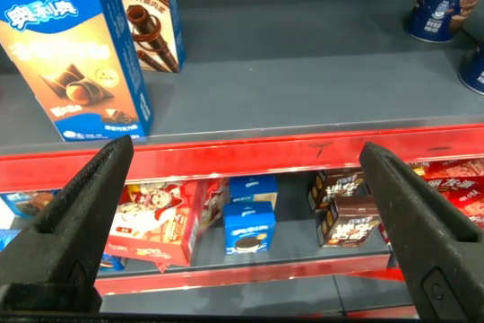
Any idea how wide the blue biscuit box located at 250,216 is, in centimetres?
9.5 centimetres.
